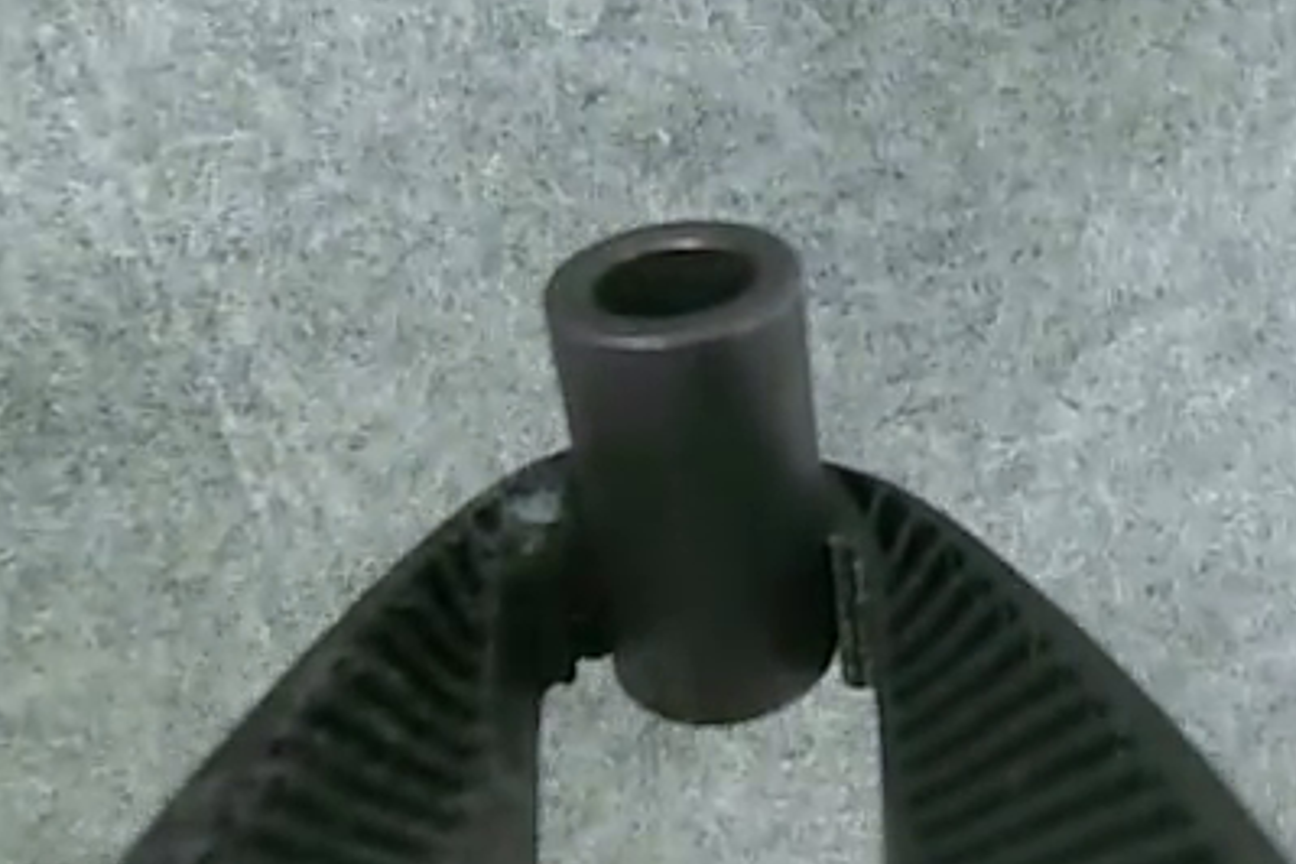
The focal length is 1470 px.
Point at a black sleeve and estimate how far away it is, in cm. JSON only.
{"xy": [683, 446], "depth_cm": 11.4}
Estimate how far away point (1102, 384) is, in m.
0.291
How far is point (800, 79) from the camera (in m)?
0.269
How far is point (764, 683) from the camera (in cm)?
12.8
